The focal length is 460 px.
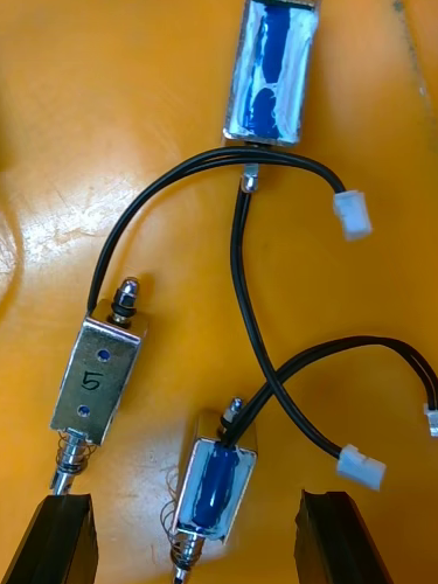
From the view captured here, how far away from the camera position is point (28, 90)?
0.10m

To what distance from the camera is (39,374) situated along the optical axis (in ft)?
0.39

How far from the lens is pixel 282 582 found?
0.14 meters

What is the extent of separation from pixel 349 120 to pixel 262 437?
0.08m

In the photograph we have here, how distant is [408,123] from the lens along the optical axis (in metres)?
0.11

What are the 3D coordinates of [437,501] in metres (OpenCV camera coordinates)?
(0.061, 0.059, 0.131)

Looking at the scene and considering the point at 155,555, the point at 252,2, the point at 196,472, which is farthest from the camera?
the point at 155,555

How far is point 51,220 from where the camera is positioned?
0.365ft

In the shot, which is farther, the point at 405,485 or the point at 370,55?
the point at 405,485

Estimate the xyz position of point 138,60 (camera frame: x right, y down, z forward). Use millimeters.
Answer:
(-19, -53, 104)

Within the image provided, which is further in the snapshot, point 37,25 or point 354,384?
point 354,384

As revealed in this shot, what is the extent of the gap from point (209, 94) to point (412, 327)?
77 millimetres

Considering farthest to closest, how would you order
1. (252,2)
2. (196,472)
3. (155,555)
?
(155,555) → (196,472) → (252,2)

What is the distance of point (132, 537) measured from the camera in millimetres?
131

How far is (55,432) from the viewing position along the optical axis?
12.4 cm

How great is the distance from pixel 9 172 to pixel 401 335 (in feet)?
0.35

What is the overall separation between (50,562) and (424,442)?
0.322ft

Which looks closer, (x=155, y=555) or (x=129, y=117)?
(x=129, y=117)

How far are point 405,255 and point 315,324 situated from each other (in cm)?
2.8

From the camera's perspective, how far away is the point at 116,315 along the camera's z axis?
0.10m

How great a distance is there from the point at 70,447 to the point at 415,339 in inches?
3.63

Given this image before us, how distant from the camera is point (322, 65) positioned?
106 millimetres

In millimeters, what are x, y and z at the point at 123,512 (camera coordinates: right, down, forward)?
(-27, 63, 129)
